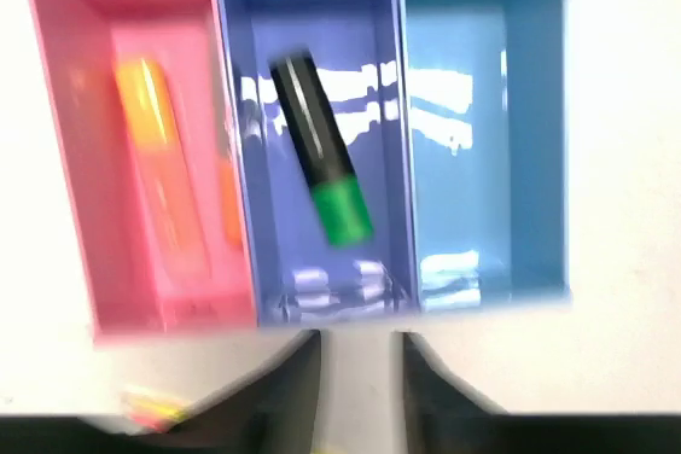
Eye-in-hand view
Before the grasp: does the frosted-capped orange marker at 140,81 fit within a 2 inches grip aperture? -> Yes.
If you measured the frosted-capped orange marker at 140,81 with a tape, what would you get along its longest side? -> 4.6 inches.
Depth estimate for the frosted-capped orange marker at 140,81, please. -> 9.4 inches.
